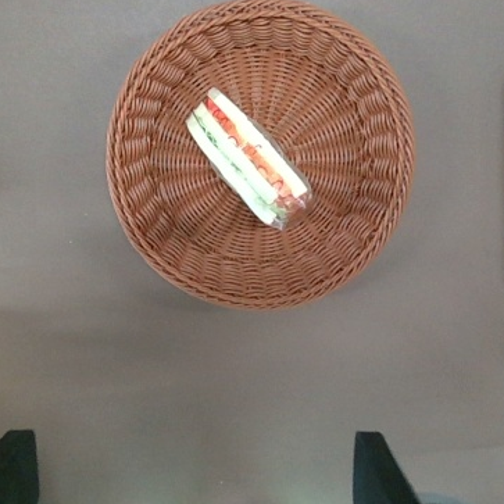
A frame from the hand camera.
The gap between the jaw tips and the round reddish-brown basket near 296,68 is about 44 centimeters.
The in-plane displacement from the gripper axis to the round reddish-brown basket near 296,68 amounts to 7 centimeters to the right and 18 centimeters up.
